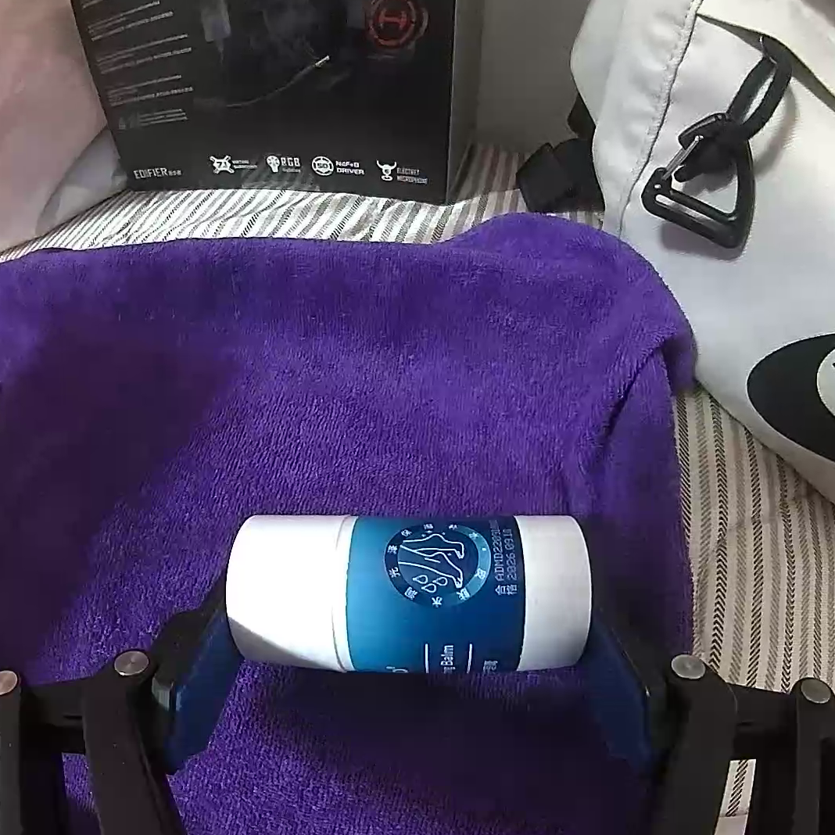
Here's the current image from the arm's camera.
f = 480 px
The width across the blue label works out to 1.3 in.
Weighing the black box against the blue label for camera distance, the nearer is the blue label.
